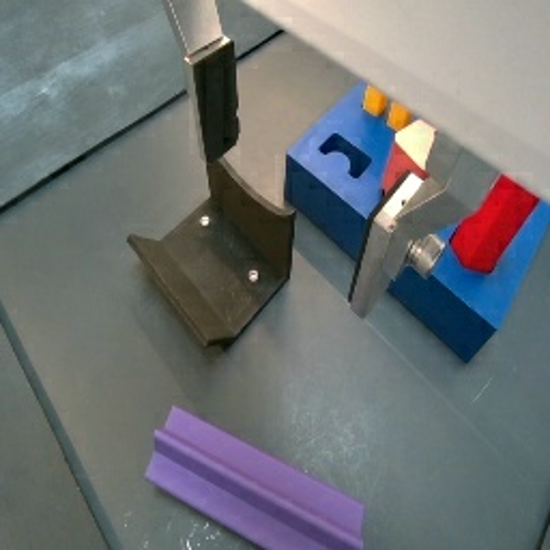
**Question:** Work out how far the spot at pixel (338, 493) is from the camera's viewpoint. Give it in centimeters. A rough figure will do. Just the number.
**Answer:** 23

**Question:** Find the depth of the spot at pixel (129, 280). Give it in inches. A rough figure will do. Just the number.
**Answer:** 13

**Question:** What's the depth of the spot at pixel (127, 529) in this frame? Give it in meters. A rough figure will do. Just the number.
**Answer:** 0.25

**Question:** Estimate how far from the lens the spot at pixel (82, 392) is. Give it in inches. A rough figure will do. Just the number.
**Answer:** 11

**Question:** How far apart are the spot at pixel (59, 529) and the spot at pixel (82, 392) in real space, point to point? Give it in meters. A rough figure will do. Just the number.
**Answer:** 0.09

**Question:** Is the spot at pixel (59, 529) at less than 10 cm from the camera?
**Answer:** no

